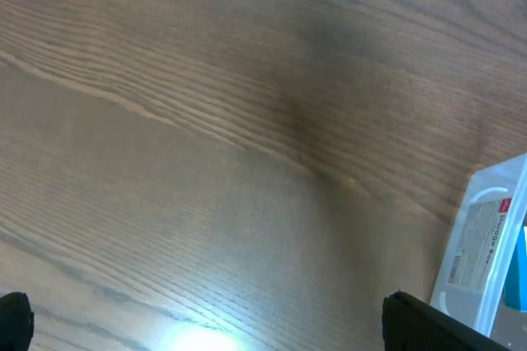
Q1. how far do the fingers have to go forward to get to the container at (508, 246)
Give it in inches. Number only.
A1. 5.7

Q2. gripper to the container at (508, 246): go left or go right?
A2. right

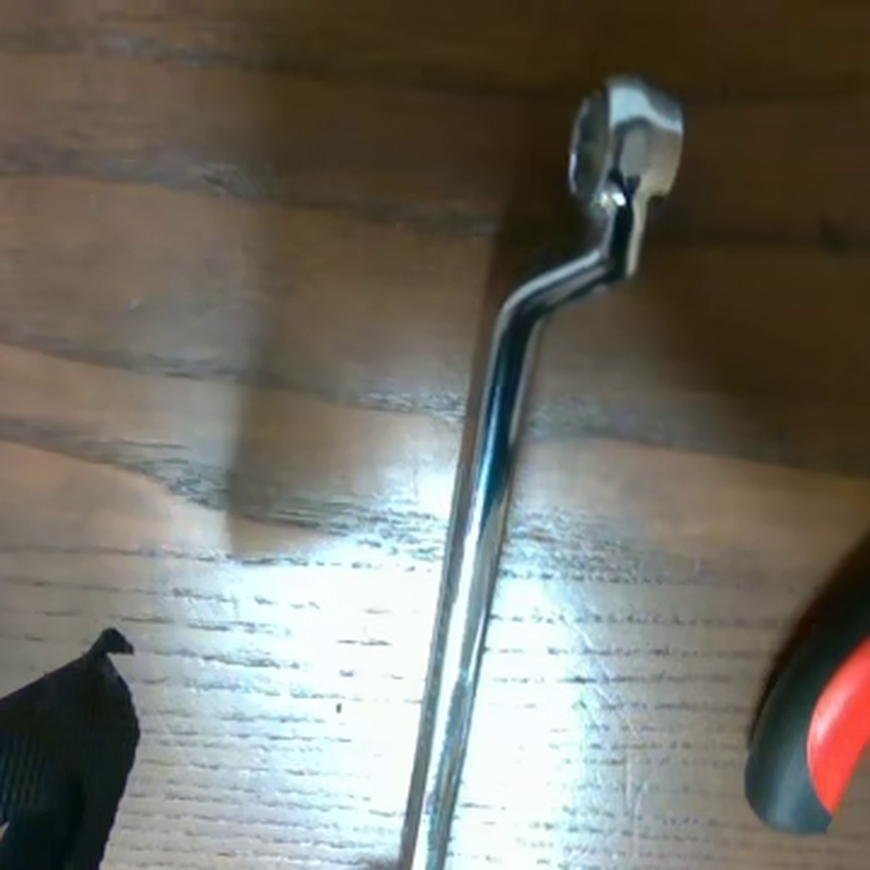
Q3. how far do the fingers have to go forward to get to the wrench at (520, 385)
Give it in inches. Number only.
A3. 1.0

